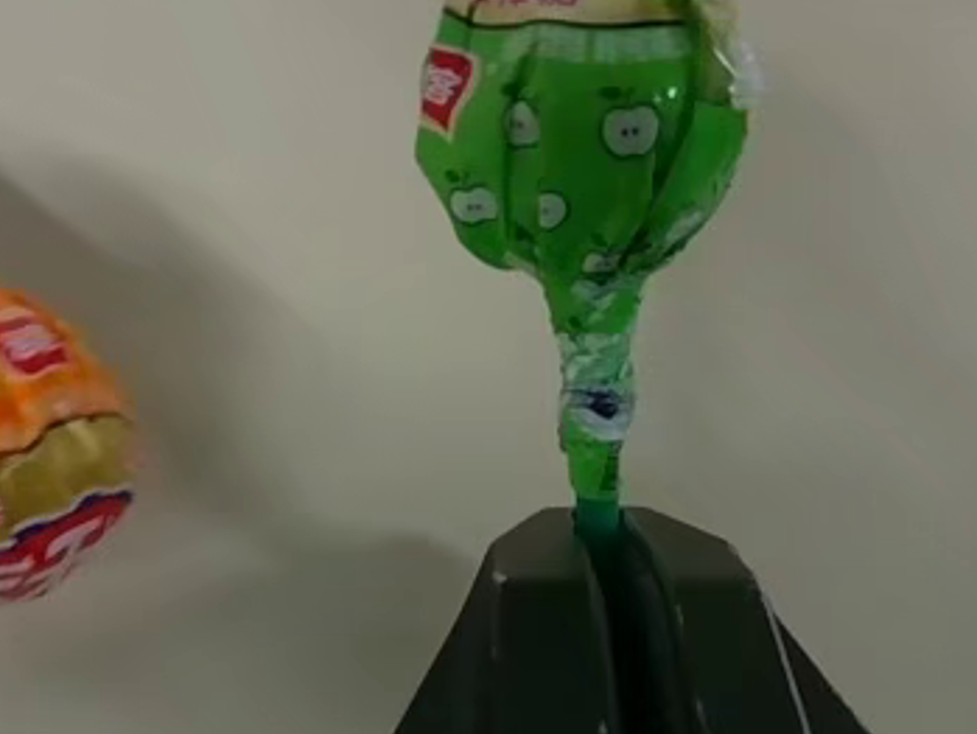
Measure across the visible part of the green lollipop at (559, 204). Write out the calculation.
Physical span ≈ 2.3 cm
Edge pixels: (416, 152), (682, 249)
Span in the image = √((682 − 416)² + (249 − 152)²) = 283 px
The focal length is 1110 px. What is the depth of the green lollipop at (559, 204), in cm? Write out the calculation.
Distance = focal length × physical span / span in the image = 1110 × 2.3 / 283 = 9.0 cm
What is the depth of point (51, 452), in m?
0.093
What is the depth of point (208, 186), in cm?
11.4
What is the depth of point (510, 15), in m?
0.085
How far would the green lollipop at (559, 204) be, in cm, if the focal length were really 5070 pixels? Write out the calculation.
Distance = focal length × physical span / span in the image = 5070 × 2.3 / 283 = 41.2 cm
